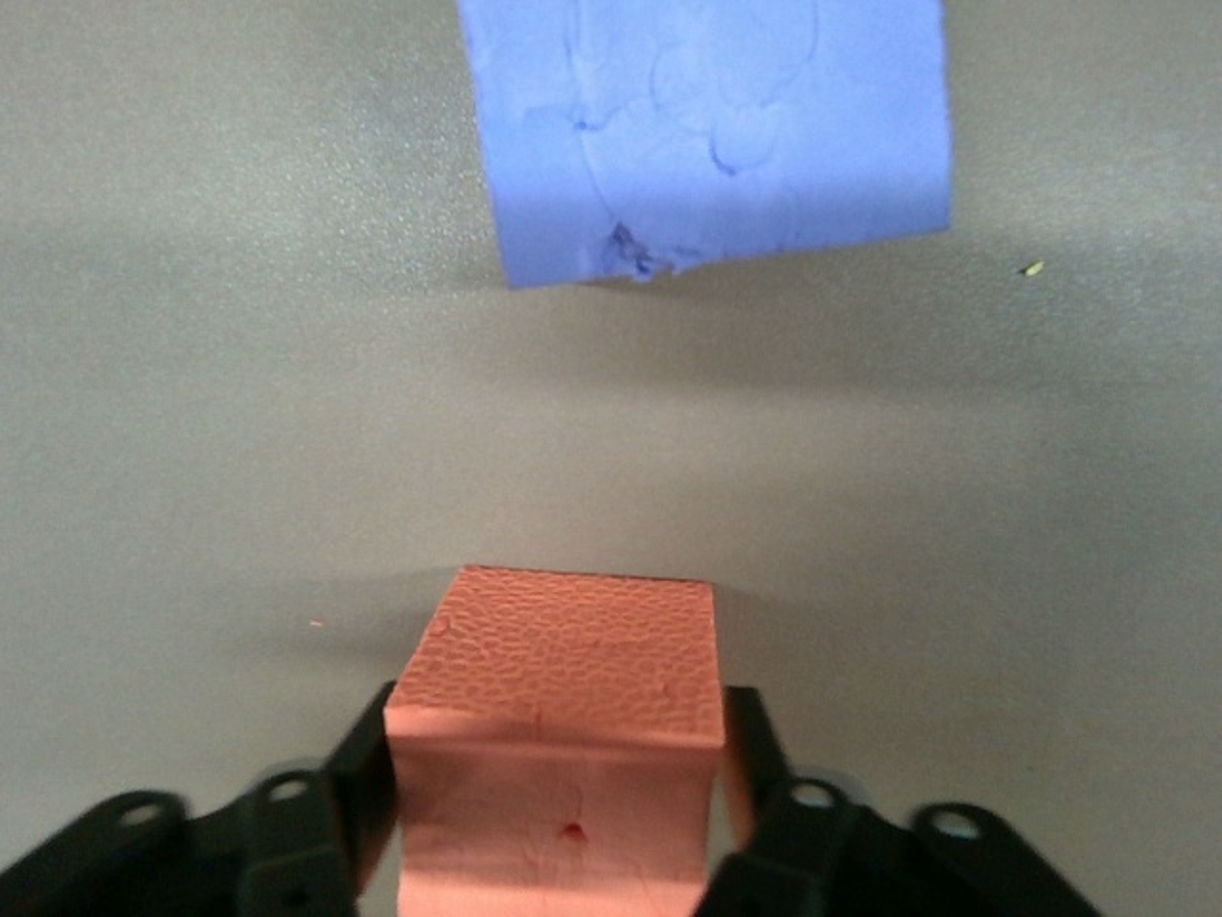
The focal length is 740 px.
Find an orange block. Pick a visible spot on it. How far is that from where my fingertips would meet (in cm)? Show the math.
Where the fingertips would meet: pixel (570, 746), depth ≈ 16.4 cm
Orange block: pixel (554, 707), depth ≈ 12.8 cm
Ahead = object depth − fingertip depth = 12.8 − 16.4 = -3.6 cm
Right of the fingertips ≈ 0.0 cm
Down from the fingertips ≈ -2.1 cm
Straight-line distance = √(ahead² + right² + down²) = √((-3.6)² + 0.0² + (-2.1)²) = 4.2 cm
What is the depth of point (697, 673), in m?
0.140
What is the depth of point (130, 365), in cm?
16.9
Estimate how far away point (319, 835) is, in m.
0.098
